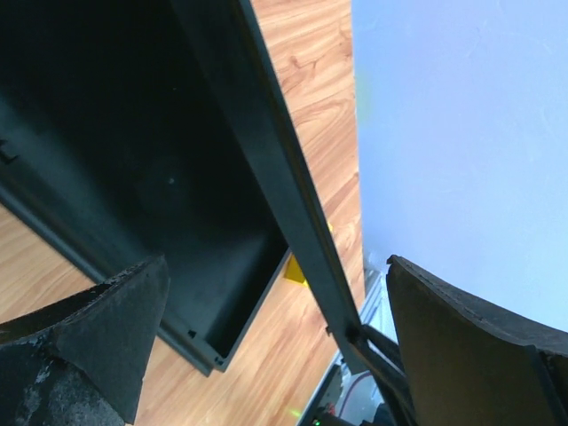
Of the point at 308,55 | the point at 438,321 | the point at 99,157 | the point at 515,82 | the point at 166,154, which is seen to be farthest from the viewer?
the point at 515,82

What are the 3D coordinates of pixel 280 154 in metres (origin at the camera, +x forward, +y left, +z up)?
(0.128, 0.001, 0.019)

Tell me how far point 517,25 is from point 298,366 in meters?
0.489

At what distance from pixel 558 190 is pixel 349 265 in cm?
30.0

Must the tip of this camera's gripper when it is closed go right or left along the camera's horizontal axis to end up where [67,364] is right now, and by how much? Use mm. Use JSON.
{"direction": "left", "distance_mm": 41}

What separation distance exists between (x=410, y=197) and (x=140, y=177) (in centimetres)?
49.9

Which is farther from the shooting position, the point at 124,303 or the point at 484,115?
the point at 484,115

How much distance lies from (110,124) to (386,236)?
57.5 cm

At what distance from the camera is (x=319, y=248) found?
0.167 m

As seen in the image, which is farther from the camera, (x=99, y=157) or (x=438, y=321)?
(x=99, y=157)

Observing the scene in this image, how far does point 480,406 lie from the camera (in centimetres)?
8.0

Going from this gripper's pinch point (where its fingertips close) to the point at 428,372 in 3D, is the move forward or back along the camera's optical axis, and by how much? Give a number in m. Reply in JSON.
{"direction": "back", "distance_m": 0.042}

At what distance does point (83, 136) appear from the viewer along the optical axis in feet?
0.649

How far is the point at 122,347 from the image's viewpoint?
0.104 metres

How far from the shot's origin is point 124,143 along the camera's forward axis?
0.220 meters

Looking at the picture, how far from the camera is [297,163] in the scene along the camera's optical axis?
0.431 feet

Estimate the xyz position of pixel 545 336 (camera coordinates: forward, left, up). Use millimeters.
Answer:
(75, -51, -24)

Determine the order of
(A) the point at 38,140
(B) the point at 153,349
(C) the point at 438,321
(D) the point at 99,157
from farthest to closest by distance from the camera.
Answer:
(B) the point at 153,349 → (D) the point at 99,157 → (A) the point at 38,140 → (C) the point at 438,321

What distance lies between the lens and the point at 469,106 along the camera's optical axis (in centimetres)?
51.8

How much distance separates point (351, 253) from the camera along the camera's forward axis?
58.9 cm

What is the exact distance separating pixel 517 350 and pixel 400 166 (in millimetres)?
572

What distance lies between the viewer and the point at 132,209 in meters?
0.232

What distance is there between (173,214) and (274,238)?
0.129m

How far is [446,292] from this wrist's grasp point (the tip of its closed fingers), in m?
0.065

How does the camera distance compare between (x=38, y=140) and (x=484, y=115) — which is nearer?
(x=38, y=140)

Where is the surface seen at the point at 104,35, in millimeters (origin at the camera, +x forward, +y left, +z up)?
(199, 94, 93)

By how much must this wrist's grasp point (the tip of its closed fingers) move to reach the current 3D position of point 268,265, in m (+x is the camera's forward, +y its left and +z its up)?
(0.218, 0.012, -0.032)
